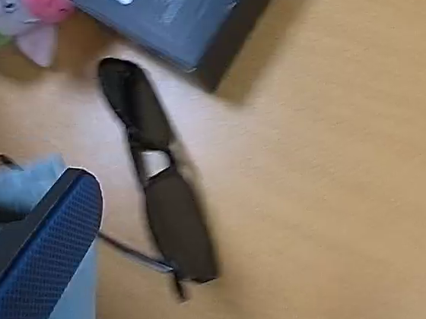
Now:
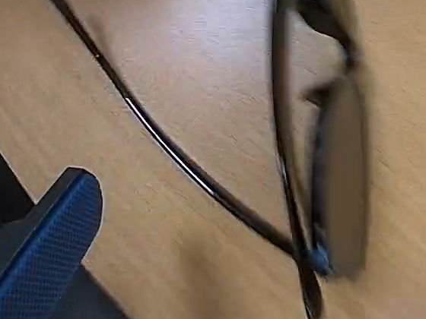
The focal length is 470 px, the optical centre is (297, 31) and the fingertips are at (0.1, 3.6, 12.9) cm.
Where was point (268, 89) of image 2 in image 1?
[136, 186]
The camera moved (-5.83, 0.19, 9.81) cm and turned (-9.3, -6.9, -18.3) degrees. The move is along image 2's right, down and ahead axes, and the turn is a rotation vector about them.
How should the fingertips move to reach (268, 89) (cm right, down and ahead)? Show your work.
Match in image 1: (136, 186)
Lens distortion: too large to triangulate
Depth by eye ≈ 14.0 cm
Right of the camera = (x - centre x) · depth / focal length = (268 - 297) · 14.0 / 470 = -0.9 cm
Down from the camera = (y - centre y) · depth / focal length = (89 - 31) · 14.0 / 470 = 1.7 cm
From the fingertips = (right, down, depth) - fingertips = (-0.9, 1.7, 14.0) - (0.1, 3.6, 12.9) = (-1.0, -1.9, 1.1) cm
Would closing now pinch that exact spot? no
